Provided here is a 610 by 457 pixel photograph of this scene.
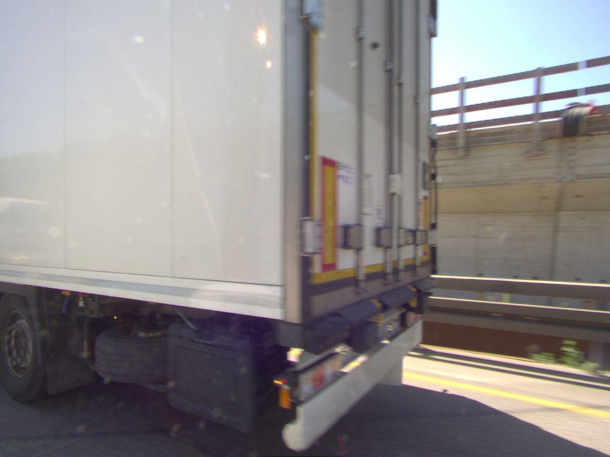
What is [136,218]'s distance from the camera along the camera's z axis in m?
2.33

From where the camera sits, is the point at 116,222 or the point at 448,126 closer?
the point at 116,222

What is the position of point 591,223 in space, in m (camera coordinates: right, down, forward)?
(6.20, -0.09, 8.20)

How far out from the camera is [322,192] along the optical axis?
1517mm

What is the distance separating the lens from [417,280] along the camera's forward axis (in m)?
2.49

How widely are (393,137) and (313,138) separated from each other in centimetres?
70

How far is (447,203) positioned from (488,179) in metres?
5.81

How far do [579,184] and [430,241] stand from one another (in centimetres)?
662

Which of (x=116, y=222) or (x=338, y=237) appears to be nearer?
(x=338, y=237)

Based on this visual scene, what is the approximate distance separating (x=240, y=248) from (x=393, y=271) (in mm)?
842

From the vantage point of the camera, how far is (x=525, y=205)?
8.55 meters

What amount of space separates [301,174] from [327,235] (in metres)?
0.29

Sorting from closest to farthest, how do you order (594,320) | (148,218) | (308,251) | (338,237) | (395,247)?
(338,237)
(308,251)
(395,247)
(148,218)
(594,320)

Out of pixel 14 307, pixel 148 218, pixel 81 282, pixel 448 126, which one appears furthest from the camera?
pixel 14 307

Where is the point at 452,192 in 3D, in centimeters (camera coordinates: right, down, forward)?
(139, -33, 357)

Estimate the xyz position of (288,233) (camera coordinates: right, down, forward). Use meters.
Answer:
(-0.07, 0.02, 1.65)

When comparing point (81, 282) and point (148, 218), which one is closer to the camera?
point (148, 218)

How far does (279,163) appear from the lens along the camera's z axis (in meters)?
1.69

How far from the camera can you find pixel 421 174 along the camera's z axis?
8.12 feet

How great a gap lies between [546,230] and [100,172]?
9.19m

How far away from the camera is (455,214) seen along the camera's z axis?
3.67m

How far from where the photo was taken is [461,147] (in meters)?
3.73

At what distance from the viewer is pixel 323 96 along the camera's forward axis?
1562mm
